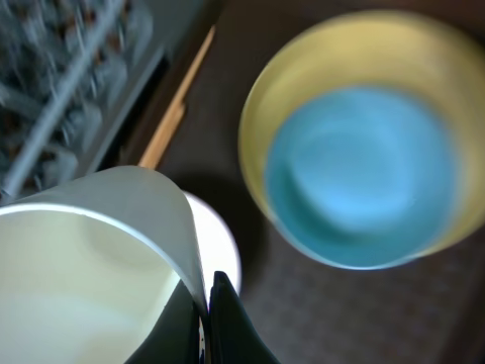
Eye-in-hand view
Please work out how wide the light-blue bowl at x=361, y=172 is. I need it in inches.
About 4.7 inches, judging by the image.
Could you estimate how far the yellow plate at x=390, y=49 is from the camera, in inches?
Close to 9.8 inches.
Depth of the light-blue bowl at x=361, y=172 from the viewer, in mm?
Close to 254 millimetres.
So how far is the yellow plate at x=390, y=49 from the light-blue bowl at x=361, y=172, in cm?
Close to 9.7 centimetres.
